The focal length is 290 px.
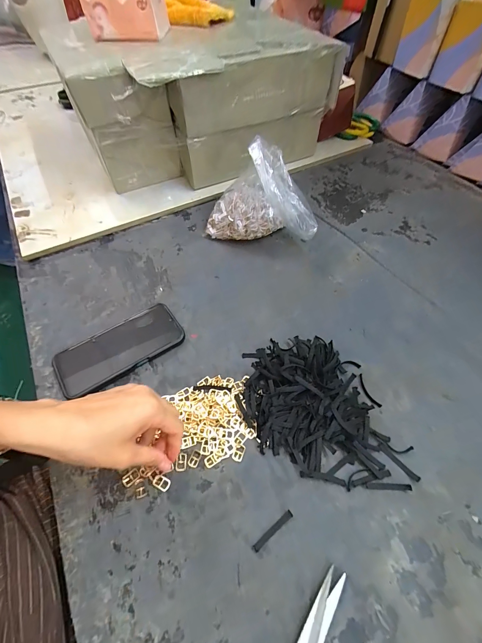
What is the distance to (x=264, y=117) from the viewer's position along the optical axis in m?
0.546

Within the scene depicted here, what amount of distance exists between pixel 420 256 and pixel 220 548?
52.4 centimetres

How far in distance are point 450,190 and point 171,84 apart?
58.6 centimetres

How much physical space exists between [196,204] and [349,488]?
1.766 ft

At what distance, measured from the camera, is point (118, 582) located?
26.8 cm

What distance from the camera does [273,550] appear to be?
0.283 m

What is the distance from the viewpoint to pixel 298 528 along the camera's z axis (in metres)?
0.291

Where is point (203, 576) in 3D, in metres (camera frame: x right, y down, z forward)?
(-0.035, 0.239, 0.271)

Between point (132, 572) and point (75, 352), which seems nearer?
point (132, 572)

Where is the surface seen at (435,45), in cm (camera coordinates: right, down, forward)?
(38.7, -54.8, 57.7)

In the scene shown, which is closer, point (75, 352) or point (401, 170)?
point (75, 352)

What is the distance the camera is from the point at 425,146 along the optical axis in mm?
668

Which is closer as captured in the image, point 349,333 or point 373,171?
point 349,333

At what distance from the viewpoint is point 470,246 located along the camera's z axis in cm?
50.8

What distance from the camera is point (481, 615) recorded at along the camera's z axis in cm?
25.6

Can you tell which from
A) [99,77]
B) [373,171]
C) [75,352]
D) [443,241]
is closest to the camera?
[75,352]

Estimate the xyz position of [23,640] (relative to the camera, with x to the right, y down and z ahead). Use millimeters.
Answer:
(-192, 280, 255)

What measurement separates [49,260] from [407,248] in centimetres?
63.7

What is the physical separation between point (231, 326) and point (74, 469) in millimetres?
254

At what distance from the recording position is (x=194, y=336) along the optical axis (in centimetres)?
41.5

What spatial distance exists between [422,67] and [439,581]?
0.866m

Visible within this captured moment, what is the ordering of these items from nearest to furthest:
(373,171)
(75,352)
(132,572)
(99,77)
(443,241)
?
(132,572) → (75,352) → (99,77) → (443,241) → (373,171)

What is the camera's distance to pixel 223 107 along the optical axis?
0.493m
